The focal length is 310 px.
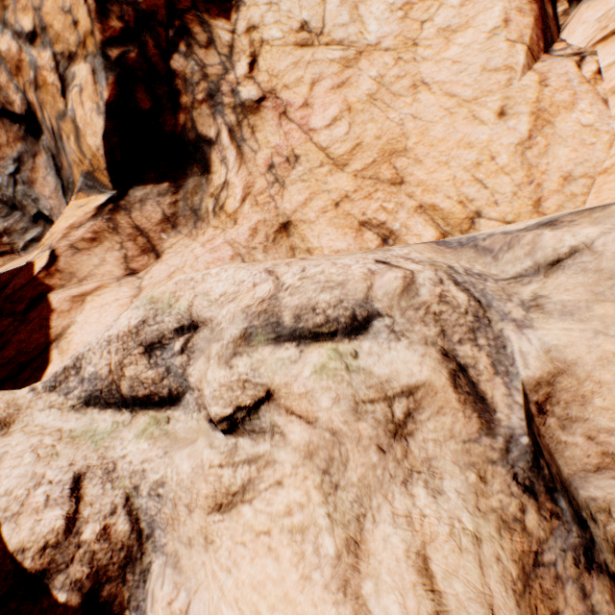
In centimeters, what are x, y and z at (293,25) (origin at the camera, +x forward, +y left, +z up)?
(1002, 45, 919)

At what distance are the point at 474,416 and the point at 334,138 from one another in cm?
843

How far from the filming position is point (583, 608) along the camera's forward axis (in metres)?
2.06

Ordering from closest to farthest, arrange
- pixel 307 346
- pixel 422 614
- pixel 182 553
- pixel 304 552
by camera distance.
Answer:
pixel 422 614, pixel 304 552, pixel 307 346, pixel 182 553

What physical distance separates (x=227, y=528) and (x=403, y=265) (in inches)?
119

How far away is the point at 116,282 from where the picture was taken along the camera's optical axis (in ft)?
24.8

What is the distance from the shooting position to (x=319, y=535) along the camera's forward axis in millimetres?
2291

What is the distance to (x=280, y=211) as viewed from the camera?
8172 millimetres

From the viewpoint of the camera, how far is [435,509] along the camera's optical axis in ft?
7.25

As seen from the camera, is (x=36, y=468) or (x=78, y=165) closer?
(x=36, y=468)

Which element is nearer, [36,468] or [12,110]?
[36,468]

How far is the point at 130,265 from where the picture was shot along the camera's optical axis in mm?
8266

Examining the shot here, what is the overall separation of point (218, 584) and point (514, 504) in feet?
8.23

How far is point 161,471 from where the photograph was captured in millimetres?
3660

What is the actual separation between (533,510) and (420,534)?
84cm

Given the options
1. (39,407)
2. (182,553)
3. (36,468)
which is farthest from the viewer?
(39,407)

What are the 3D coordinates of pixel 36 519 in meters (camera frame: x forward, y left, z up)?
(3.28, 2.90, -2.26)

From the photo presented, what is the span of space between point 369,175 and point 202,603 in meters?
8.52

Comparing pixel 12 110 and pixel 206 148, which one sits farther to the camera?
pixel 12 110

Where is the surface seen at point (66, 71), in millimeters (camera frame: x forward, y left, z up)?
(9148, 7162, 7019)

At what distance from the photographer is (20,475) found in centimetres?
363

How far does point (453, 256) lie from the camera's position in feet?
11.3

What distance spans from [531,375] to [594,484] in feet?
2.90
